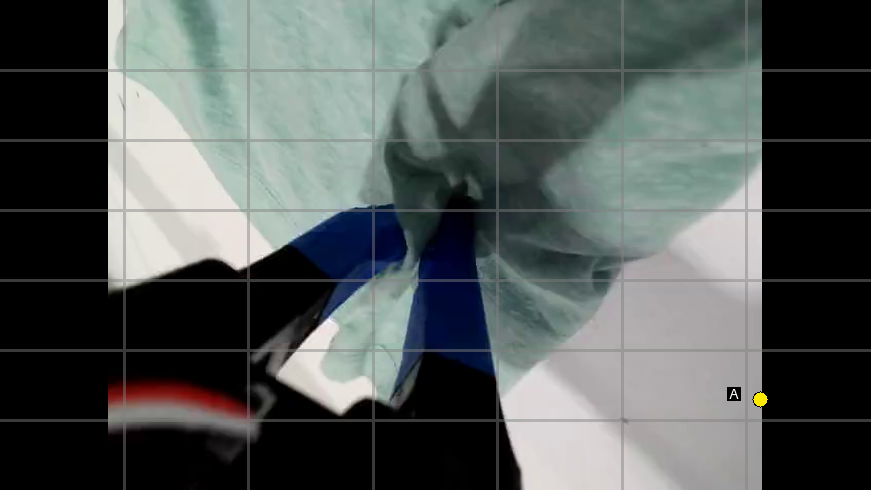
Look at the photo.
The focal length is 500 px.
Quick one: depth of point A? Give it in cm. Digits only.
14
